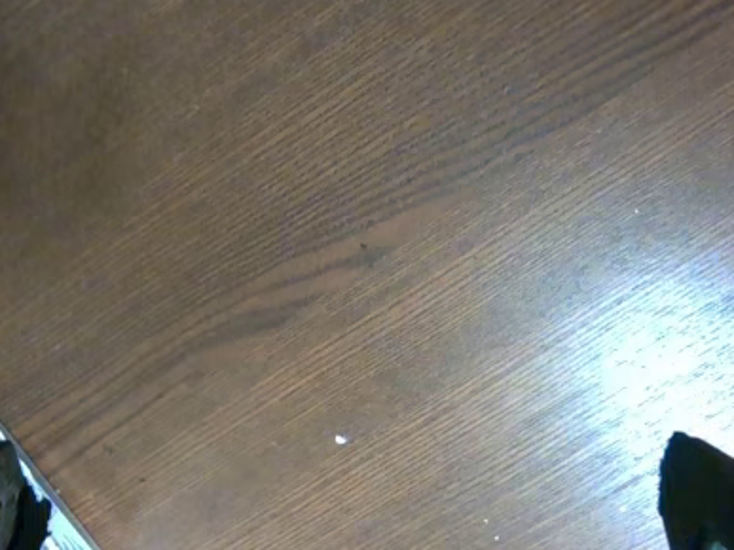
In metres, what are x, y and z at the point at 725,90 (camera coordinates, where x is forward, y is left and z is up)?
(0.265, -0.149, 0.077)

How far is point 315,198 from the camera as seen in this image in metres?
0.26

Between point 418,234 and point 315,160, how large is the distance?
5.4 cm

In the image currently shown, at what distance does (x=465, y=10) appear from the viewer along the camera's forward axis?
0.827ft

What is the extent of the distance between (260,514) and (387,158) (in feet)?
0.56

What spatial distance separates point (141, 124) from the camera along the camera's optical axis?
0.819 ft

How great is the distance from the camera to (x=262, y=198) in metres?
0.26

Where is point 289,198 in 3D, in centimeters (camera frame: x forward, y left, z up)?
(25.9, 3.3, 3.3)

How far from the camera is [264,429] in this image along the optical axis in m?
0.28

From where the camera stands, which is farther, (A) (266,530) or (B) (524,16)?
(A) (266,530)

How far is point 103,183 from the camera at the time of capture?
0.827ft

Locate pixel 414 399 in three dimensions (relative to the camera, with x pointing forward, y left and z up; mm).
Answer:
(277, -20, -55)

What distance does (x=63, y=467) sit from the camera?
271mm

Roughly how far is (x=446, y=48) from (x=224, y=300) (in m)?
0.14

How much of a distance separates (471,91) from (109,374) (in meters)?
0.20

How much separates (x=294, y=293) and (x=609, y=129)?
15.0 centimetres

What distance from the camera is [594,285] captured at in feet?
0.90

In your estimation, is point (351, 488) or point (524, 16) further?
point (351, 488)

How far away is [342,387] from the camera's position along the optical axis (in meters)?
0.27

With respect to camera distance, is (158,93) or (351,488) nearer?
(158,93)

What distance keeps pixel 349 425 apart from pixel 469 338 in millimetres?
66
